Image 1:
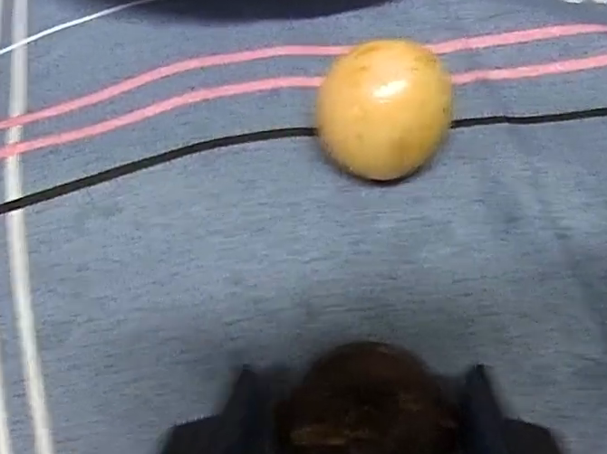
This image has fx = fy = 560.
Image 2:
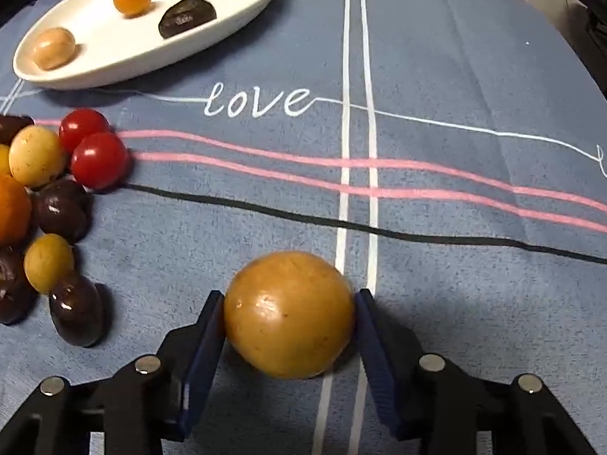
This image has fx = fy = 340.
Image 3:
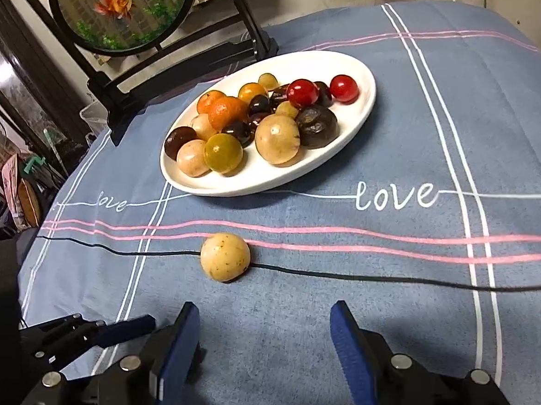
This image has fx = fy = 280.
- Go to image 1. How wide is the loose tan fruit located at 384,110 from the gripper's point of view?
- That'd be about 0.036 m.
